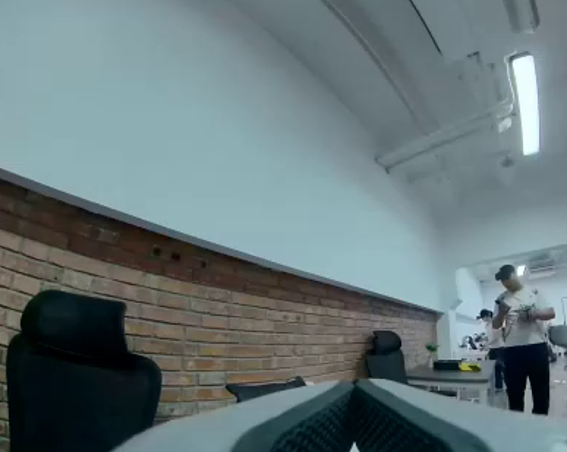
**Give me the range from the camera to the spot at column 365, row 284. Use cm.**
134 centimeters.

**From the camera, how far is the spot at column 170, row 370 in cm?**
71 centimeters.

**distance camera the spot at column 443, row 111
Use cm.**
176 centimeters.

